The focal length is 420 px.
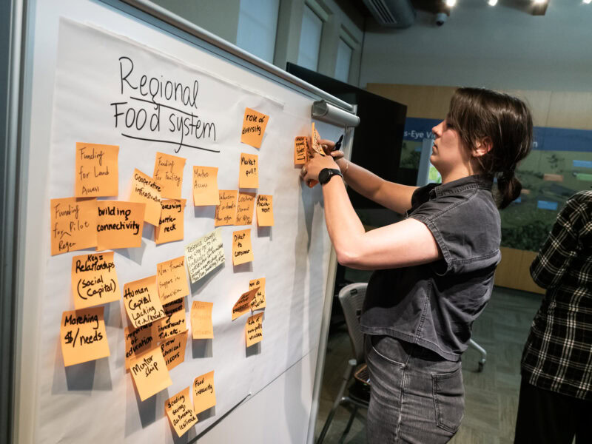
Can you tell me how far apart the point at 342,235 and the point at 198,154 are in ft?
1.23

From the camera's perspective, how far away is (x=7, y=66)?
49 cm

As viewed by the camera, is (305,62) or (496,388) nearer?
(496,388)

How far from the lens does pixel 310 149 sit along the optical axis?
3.87 ft

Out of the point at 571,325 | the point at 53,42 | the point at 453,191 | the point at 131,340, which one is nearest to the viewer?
the point at 53,42

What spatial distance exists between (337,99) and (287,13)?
3509mm

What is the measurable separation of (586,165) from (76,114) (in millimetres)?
6272

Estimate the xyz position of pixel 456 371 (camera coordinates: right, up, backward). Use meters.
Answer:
(0.41, -0.38, -1.07)

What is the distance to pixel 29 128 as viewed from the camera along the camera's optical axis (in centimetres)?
52

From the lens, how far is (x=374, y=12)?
5516 millimetres

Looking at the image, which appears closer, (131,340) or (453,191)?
(131,340)

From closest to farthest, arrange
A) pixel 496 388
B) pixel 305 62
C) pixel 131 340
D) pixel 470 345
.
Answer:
pixel 131 340 < pixel 496 388 < pixel 470 345 < pixel 305 62

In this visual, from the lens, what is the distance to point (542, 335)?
145cm

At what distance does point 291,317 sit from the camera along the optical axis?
1.27 meters

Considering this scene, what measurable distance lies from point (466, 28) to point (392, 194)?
223 inches

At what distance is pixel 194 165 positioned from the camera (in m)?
0.78

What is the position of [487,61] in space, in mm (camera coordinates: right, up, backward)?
(2660, 2228, -5887)

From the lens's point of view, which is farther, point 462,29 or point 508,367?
point 462,29

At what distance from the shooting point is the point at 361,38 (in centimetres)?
650

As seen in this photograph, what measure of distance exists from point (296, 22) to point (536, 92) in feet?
10.9

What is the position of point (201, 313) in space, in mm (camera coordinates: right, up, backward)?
(-195, -189, -874)

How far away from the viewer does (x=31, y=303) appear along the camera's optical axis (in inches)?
22.1

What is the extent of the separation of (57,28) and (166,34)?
0.20 m
